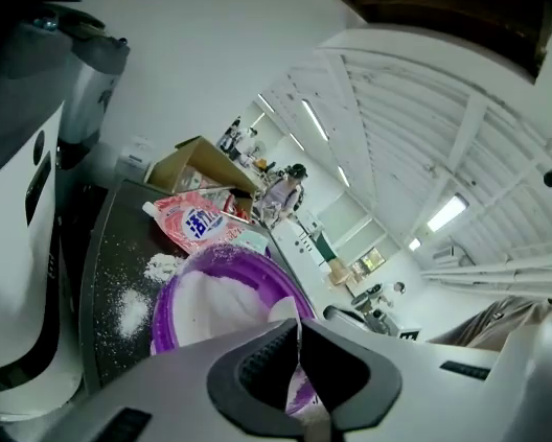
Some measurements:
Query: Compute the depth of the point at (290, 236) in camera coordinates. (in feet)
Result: 11.0
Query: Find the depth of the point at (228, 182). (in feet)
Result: 3.4
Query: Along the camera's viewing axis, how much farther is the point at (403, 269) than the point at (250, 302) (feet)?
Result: 11.7
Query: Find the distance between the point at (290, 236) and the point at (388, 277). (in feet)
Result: 11.4
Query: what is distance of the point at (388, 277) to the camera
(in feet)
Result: 12.9
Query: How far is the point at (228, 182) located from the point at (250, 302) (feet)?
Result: 3.1
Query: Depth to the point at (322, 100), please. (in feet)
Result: 8.9
